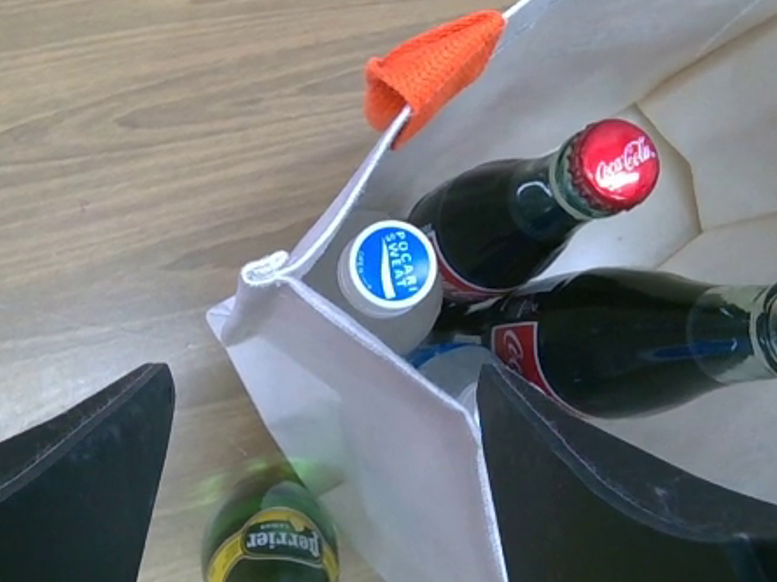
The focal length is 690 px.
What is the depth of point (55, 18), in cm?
41.8
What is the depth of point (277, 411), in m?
0.405
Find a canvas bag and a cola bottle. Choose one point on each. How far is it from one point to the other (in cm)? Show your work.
Canvas bag: at (692, 27), depth: about 29.5 cm
Cola bottle: at (618, 341), depth: about 23.7 cm
Difference in the image plane: about 14.4 cm
Depth difference = 29.5 - 23.7 = 5.8 cm
Distance = sqrt(difference in the image plane^2 + depth difference^2) = sqrt(14.4^2 + 5.8^2) = 15.5 cm
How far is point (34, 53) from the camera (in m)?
0.413
